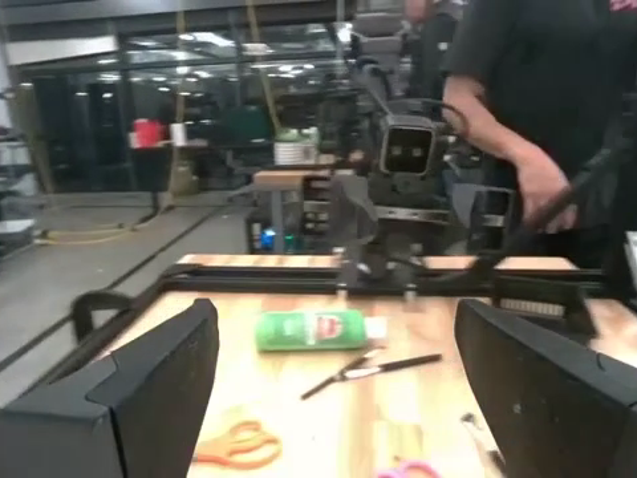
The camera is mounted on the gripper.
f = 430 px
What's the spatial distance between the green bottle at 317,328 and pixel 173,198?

12.1 feet

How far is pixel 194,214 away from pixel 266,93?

4.2 feet

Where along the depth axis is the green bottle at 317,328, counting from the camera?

1.7 feet

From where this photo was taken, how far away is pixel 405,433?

1.3 feet

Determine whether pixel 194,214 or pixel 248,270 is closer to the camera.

pixel 248,270

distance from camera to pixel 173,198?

12.9 feet

